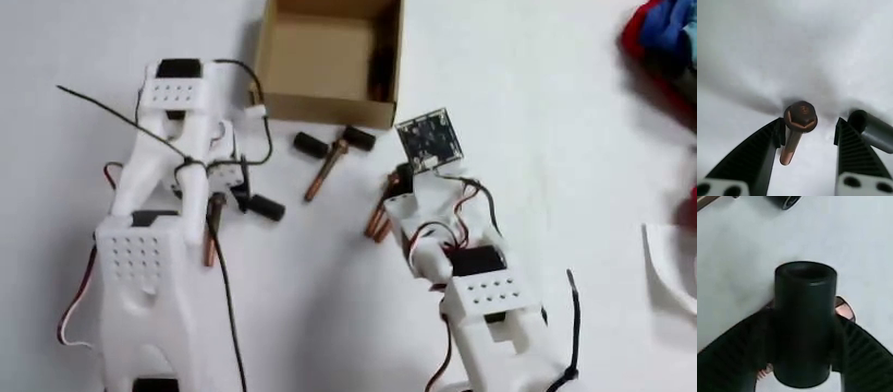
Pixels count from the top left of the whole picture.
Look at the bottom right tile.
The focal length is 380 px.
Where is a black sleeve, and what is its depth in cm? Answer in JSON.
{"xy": [804, 323], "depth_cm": 12.6}
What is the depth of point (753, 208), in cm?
20.0
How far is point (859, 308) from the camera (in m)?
0.190
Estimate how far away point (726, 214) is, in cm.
19.7
